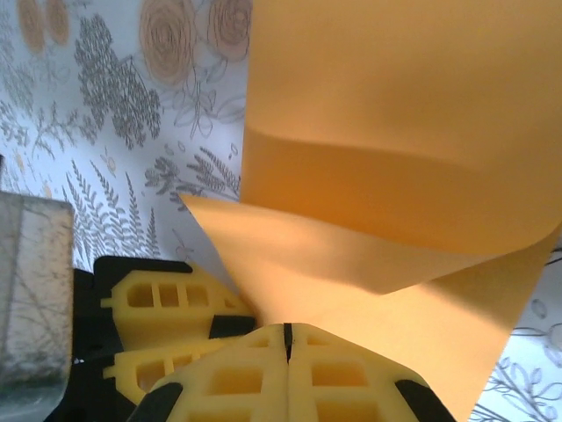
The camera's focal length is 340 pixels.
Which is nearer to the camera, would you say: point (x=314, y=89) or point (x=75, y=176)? point (x=314, y=89)
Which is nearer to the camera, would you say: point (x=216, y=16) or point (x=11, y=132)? point (x=216, y=16)
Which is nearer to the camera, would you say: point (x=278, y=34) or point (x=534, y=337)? point (x=534, y=337)
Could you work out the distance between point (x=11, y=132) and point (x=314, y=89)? about 32 cm
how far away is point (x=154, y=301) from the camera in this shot about 13 cm
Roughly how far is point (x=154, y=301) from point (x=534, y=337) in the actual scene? about 12 cm
